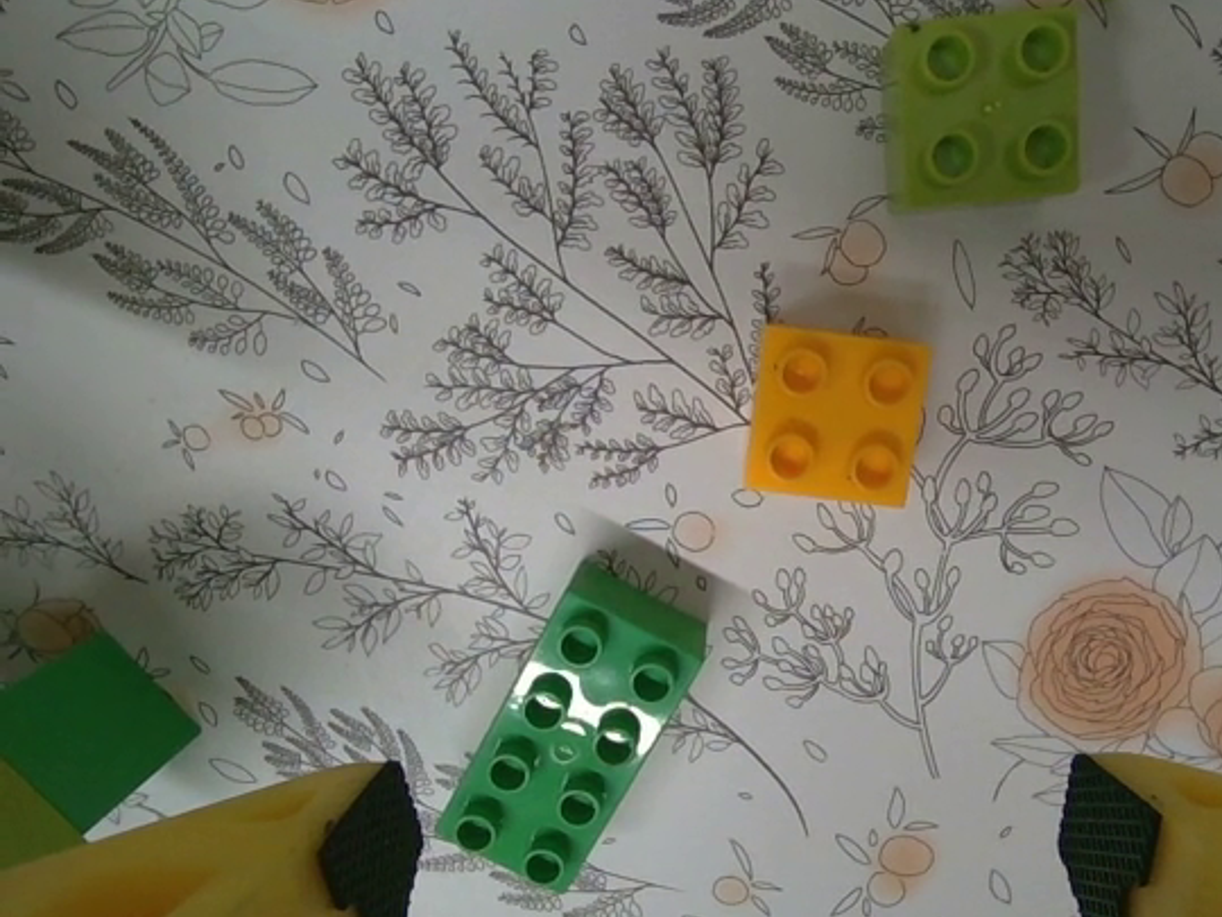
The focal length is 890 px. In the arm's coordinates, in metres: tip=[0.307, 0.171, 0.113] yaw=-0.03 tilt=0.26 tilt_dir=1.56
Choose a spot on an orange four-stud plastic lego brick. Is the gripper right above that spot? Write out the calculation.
Orange four-stud plastic lego brick: pixel (840, 413)
Spot straight below the gripper: (736, 545)
Offset right in the image ≈ 0.020 m
Offset up in the image ≈ 0.032 m
Image right, in the arm's axes = (cos(yaw), sin(yaw)) = (cos(-0.03), sin(-0.03)) = (1.000, -0.030)
Image up, in the arm's axes = (-sin(yaw), cos(yaw)) = (0.030, 1.000)
Move = offset right · image right + offset up · image up = 0.020 · (1.000, -0.030) + 0.032 · (0.030, 1.000) = (0.021, 0.031) m
Goal = tip + move = (0.307, 0.171) + (0.021, 0.031) = (0.328, 0.202) m
Length of the move = √(0.021² + 0.031²) = 0.037 m
Lined up (within 0.02 m)? 0.037 ≥ 0.02, so no
